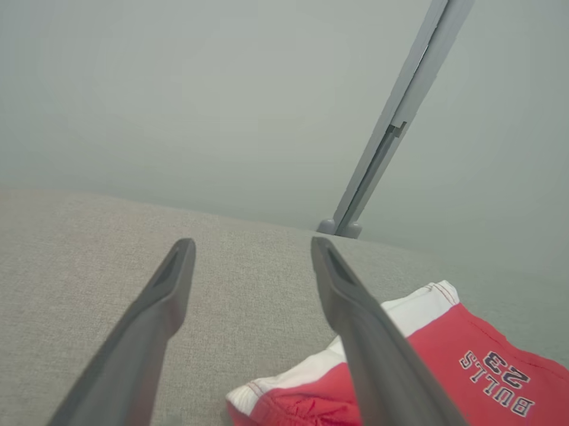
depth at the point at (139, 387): 59 mm
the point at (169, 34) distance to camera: 460 mm
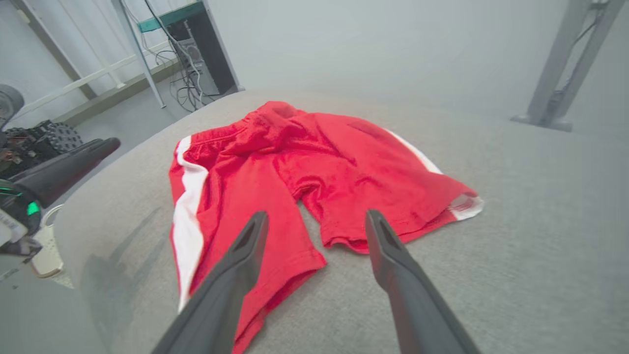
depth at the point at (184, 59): 1288 mm
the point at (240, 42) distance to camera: 843 mm
